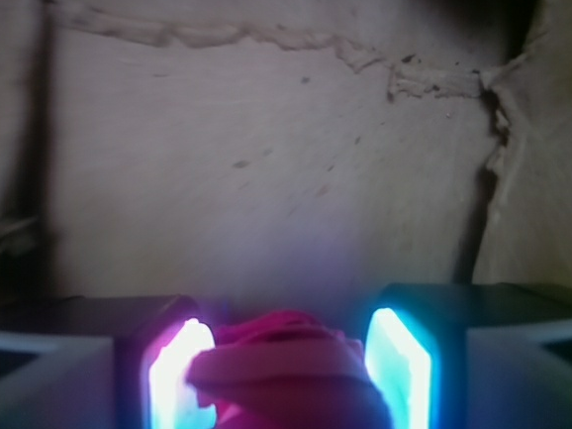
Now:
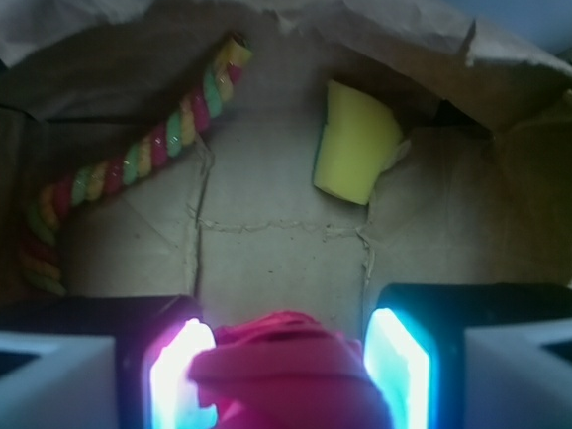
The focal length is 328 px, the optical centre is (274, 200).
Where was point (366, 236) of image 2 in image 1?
[504, 98]
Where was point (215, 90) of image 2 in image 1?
out of view
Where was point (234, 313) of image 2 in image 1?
[136, 261]
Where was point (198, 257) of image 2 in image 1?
[49, 105]
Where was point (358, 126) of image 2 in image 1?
out of view
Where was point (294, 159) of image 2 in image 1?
out of view
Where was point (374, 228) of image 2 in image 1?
[526, 80]
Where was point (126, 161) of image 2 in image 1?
out of view
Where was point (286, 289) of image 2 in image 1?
[275, 215]
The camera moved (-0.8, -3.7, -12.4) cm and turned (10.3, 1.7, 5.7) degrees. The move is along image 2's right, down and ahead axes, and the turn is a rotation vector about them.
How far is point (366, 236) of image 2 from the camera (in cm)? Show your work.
Match in image 1: (504, 98)
Lens distortion: too large to triangulate
Depth: about 20.1 cm
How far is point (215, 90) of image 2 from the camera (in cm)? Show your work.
Match in image 1: out of view, so can't triangulate
Depth: about 16.1 cm
